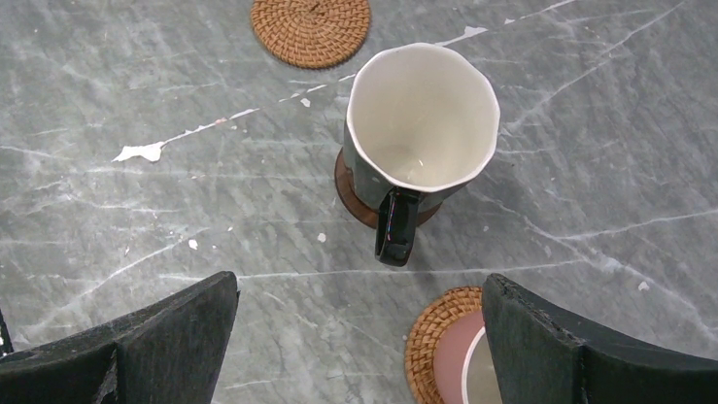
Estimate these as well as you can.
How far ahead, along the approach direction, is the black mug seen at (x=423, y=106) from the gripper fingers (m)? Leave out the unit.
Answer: 0.15
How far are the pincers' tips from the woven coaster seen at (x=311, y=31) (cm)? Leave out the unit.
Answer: 28
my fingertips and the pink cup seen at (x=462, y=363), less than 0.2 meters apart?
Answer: yes
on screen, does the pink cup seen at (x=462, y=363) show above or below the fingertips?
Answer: below
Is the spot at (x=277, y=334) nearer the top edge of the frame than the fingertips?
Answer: no
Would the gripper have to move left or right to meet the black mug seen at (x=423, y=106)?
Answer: right
